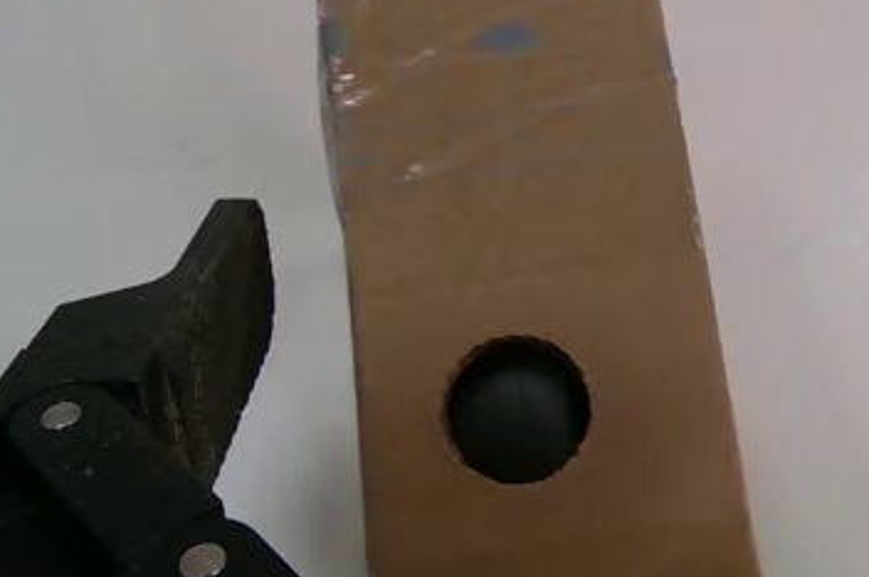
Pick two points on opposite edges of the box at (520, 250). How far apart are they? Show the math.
Actual size ≈ 4.8 cm
Opposite edges: (346, 267), (700, 233)
Size in the image = sqrt((700 - 346)^2 + (267 - 233)^2) = 356 px
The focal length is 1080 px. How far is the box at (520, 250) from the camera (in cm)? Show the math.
Distance from the camera = focal length * actual size / size in the image = 1080 * 4.8 / 356 = 14.6 cm
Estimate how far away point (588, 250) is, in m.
0.146
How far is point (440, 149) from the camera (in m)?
0.149
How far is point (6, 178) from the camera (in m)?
0.354
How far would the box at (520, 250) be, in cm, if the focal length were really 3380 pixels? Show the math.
Distance from the camera = focal length * actual size / size in the image = 3380 * 4.8 / 356 = 45.6 cm
